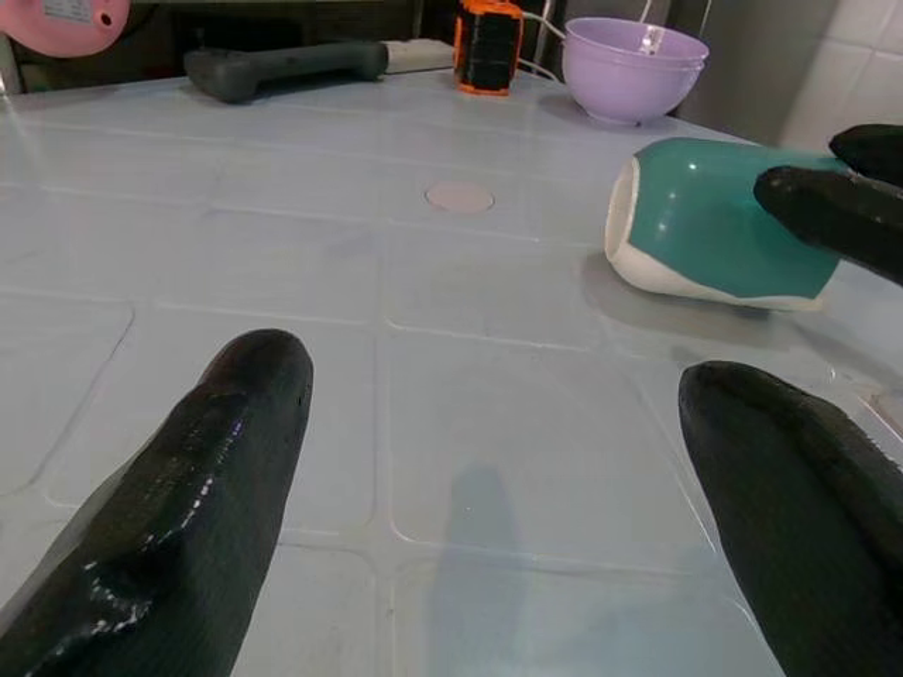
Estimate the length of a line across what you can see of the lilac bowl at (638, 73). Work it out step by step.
Actual size: about 13.0 cm
Opposite edges: (563, 62), (694, 82)
Size in the image = sqrt((694 - 563)^2 + (82 - 62)^2) = 133 px
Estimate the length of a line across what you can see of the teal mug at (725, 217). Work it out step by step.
Actual size: about 7.3 cm
Opposite edges: (713, 299), (736, 144)
Size in the image = sqrt((736 - 713)^2 + (299 - 144)^2) = 157 px
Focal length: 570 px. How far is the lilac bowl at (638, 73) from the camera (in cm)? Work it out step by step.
Distance from the camera = focal length * actual size / size in the image = 570 * 13.0 / 133 = 55.7 cm
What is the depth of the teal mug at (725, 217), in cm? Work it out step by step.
Distance from the camera = focal length * actual size / size in the image = 570 * 7.3 / 157 = 26.5 cm
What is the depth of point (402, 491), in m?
0.190
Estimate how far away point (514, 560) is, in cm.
17.3
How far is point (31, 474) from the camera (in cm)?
18.2
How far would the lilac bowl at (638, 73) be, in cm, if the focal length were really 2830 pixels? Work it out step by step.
Distance from the camera = focal length * actual size / size in the image = 2830 * 13.0 / 133 = 276.6 cm
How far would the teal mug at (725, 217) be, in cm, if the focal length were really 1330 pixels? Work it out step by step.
Distance from the camera = focal length * actual size / size in the image = 1330 * 7.3 / 157 = 61.8 cm
